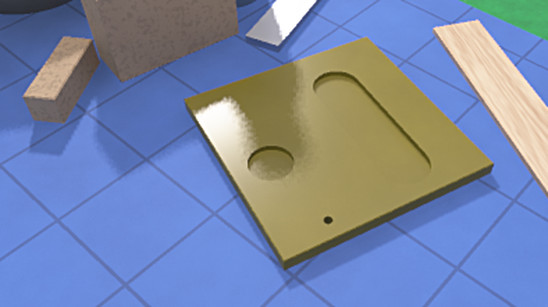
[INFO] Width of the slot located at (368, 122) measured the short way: 30 mm
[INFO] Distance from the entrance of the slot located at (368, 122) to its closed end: 4 mm
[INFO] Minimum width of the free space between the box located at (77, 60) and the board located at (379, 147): 67 mm
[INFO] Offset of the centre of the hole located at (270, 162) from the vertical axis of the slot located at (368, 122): 64 mm
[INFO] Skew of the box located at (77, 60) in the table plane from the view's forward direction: 13°
